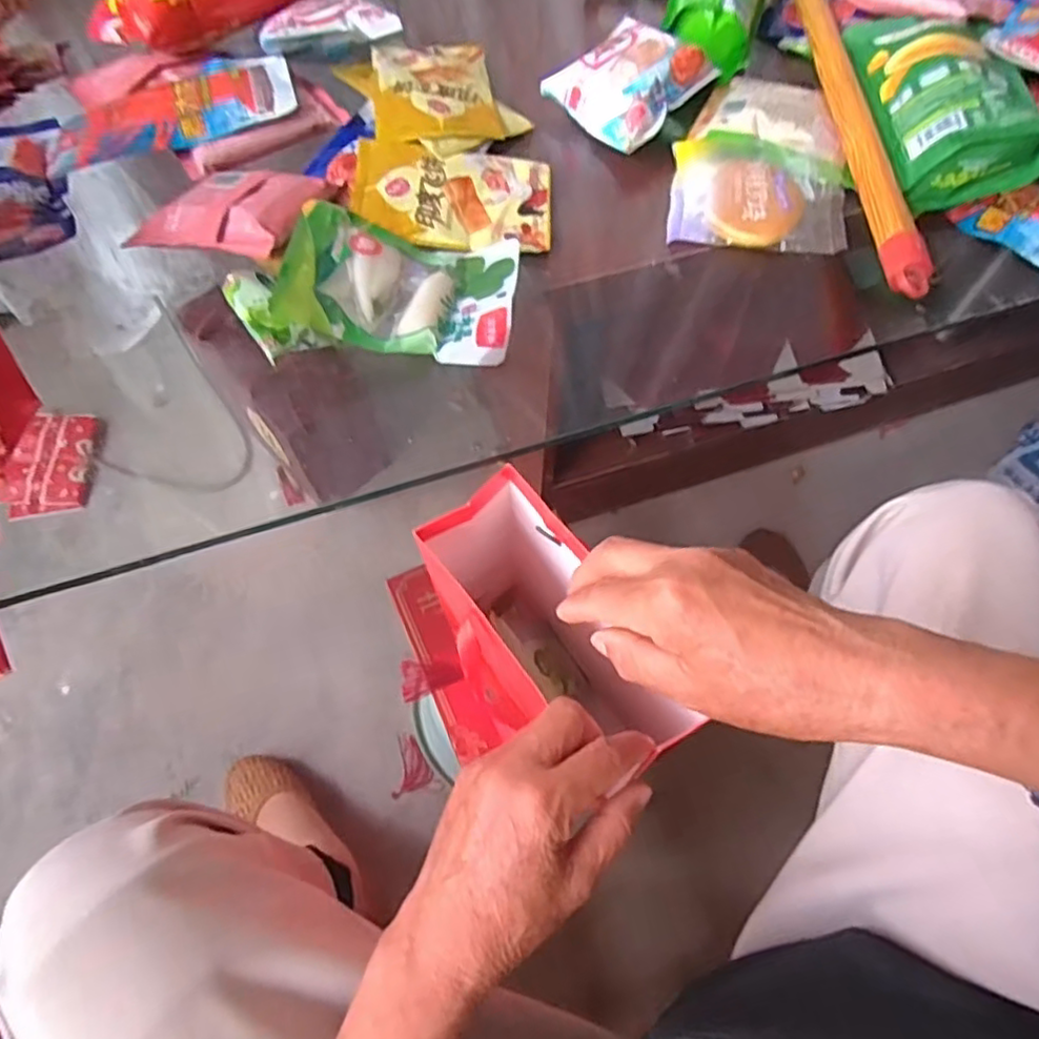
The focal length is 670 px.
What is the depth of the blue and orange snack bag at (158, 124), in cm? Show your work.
Opposite edges: (52, 155), (290, 76)
True span ≈ 20.4 cm
Span in pixels = √((290 - 52)² + (155 - 76)²) = 251 px
Distance = focal length · true span / span in pixels = 670 · 20.4 / 251 = 54.5 cm
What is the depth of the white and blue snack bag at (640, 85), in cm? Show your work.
Opposite edges: (594, 139), (693, 44)
True span ≈ 11.5 cm
Span in pixels = √((693 - 594)² + (139 - 44)²) = 137 px
Distance = focal length · true span / span in pixels = 670 · 11.5 / 137 = 56.2 cm
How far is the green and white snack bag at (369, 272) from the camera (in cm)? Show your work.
Opposite edges: (223, 281), (515, 290)
True span ≈ 19.9 cm
Span in pixels = √((515 - 223)² + (290 - 281)²) = 292 px
Distance = focal length · true span / span in pixels = 670 · 19.9 / 292 = 45.7 cm
